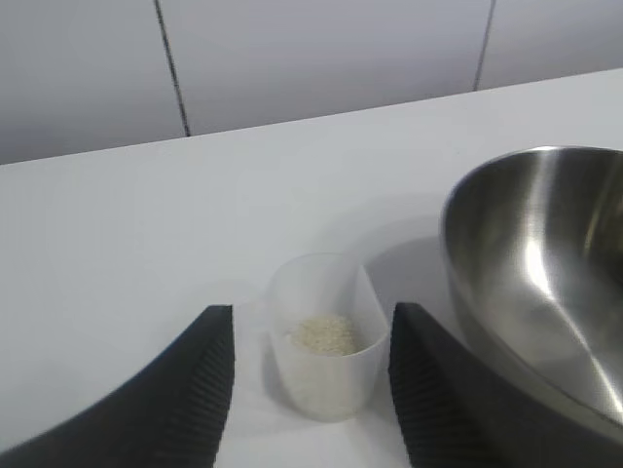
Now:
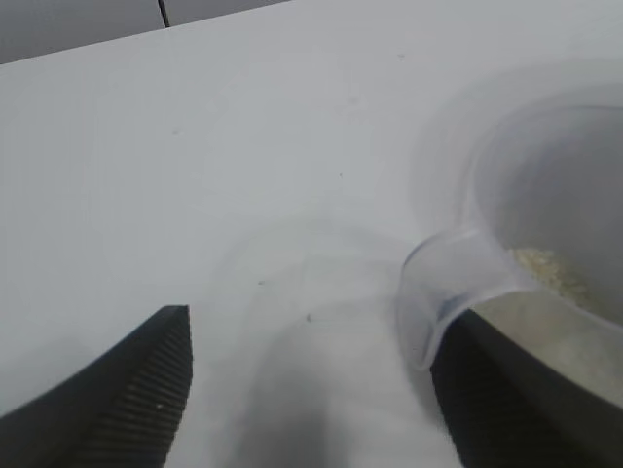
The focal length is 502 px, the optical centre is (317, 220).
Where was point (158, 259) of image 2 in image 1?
[139, 297]
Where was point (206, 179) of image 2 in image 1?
[177, 251]
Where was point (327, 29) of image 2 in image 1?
[281, 151]
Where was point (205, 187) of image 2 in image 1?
[175, 256]
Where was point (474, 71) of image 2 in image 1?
[364, 194]
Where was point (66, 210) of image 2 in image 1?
[93, 261]
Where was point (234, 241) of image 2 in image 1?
[183, 291]
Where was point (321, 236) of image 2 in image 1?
[233, 293]
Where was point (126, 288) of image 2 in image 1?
[118, 311]
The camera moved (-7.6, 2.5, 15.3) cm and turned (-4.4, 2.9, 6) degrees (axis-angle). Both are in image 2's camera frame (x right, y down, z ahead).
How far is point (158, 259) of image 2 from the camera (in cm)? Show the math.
In image 1: (139, 297)
Lens distortion: small
Without the rotation = (139, 297) rotated by (4.4, -2.9, -6) degrees = (119, 279)
Disparity in x = 119 - 158 = -39 px
Pixels from centre = 119 - 317 = -198 px
Depth = (focal length * move right - pixels from centre * move ahead) / disparity = (502 * (-7.6) - (-198) * 15.3) / (-39) = (-3815.2 - (-3029.4)) / (-39) = -785.8 / (-39) = 20.1 cm
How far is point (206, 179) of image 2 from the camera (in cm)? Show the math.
In image 1: (177, 251)
Lens distortion: small
Without the rotation = (177, 251) rotated by (4.4, -2.9, -6) degrees = (152, 229)
Disparity in x = 152 - 206 = -54 px
Pixels from centre = 152 - 317 = -165 px
Depth = (focal length * move right - pixels from centre * move ahead) / disparity = (502 * (-7.6) - (-165) * 15.3) / (-54) = (-3815.2 - (-2524.5)) / (-54) = -1290.7 / (-54) = 23.9 cm
